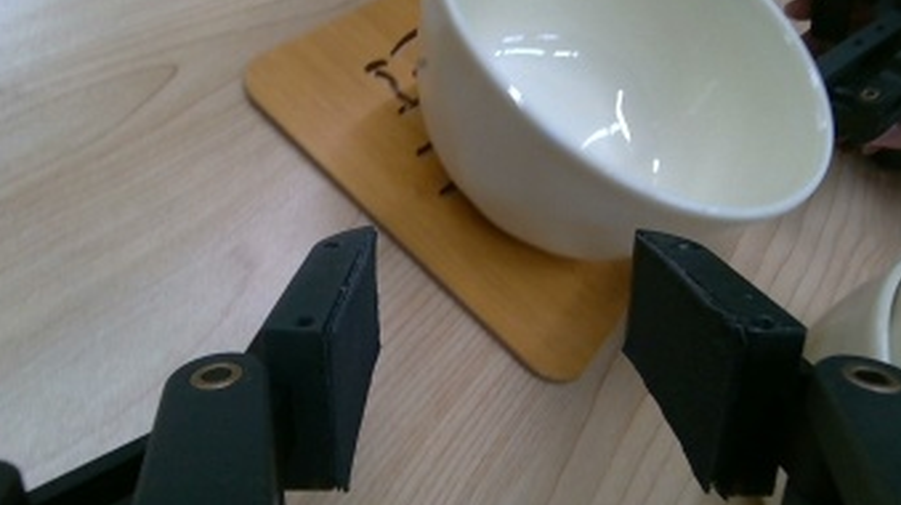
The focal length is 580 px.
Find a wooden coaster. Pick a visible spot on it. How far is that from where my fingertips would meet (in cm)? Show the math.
Where the fingertips would meet: at (503, 280), depth ≈ 11.4 cm
Wooden coaster: at (346, 83), depth ≈ 19.1 cm
Forward = object depth - fingertip depth = 19.1 - 11.4 = 7.7 cm
Right of the fingertips ≈ -4.5 cm
Down from the fingertips ≈ -6.0 cm
Total distance = √(forward² + right² + down²) = √(7.7² + (-4.5)² + (-6.0)²) = 10.7 cm
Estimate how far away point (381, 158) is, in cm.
18.2
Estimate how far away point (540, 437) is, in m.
0.160
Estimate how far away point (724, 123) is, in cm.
18.5
